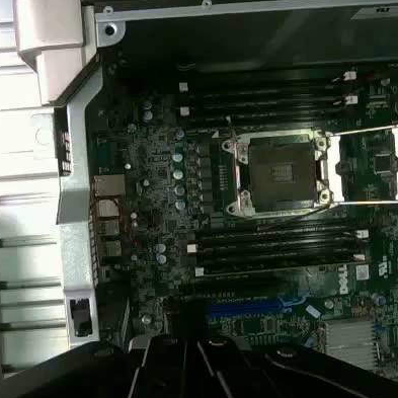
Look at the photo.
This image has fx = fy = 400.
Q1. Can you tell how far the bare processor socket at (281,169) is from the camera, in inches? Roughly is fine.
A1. I'd estimate 14 inches.

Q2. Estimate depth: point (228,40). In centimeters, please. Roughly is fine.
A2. The camera is 26 centimeters from point (228,40).

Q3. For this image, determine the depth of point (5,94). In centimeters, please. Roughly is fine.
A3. About 35 centimeters from the camera.

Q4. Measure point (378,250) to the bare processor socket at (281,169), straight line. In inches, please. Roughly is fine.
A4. Close to 5 inches.

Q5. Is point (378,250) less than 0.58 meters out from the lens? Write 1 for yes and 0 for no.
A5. 1

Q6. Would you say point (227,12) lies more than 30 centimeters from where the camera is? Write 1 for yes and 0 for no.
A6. 0

